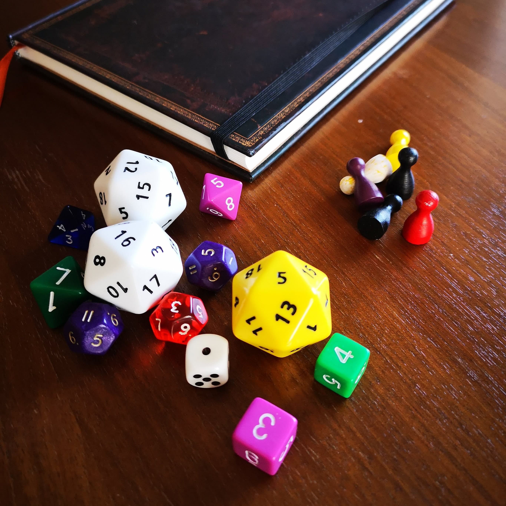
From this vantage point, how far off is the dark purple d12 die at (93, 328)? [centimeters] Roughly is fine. About 24 centimeters from the camera.
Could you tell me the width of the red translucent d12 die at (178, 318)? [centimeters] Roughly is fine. Just about 2 centimeters.
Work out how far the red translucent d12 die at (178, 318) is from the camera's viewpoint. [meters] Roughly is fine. Roughly 0.24 meters.
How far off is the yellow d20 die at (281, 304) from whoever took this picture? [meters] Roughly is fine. Looks like 0.23 meters.
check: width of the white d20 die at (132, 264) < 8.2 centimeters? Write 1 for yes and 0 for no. 1
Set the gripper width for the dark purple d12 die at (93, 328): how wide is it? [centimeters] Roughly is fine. Around 2 centimeters, I'd say.
